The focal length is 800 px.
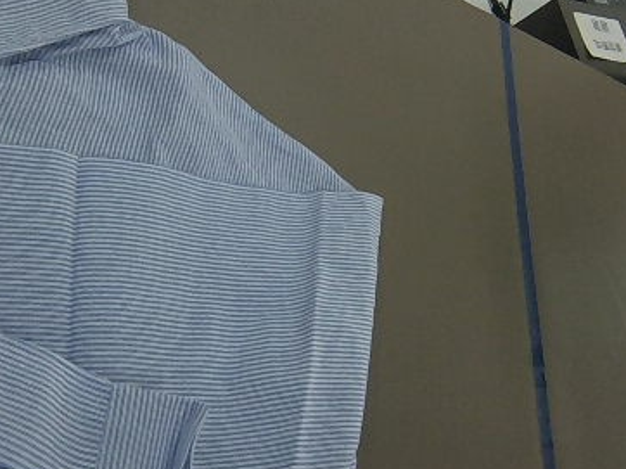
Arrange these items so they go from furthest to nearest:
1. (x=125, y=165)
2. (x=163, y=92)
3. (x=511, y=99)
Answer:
(x=511, y=99) > (x=163, y=92) > (x=125, y=165)

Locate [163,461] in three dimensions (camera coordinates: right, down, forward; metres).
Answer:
(-0.064, 0.097, 0.345)

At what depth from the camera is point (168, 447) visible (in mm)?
349

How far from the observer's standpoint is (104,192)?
1.226 feet

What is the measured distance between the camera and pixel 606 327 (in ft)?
1.927

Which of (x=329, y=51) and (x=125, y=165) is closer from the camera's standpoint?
(x=125, y=165)

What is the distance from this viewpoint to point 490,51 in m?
0.619

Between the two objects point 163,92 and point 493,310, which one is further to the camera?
point 493,310

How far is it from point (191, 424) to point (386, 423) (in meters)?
0.127

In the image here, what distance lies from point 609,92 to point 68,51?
0.490 m

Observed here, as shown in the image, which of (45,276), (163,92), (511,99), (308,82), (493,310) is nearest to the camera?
(45,276)

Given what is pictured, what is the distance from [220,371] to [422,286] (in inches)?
6.17

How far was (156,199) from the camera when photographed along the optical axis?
390mm

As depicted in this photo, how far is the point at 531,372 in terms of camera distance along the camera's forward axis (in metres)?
0.523

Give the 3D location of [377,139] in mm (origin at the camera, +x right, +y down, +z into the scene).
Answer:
(41, -60, 511)

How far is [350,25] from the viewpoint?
1.744 feet

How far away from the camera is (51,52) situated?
38.4 cm

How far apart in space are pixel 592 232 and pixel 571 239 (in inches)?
1.16

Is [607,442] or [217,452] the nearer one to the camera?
[217,452]

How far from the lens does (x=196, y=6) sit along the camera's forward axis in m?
0.455

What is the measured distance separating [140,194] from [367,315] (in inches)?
5.58

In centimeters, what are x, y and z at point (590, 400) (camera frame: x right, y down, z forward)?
(17.9, 10.7, 54.9)

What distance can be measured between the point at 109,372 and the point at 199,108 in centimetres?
15.1
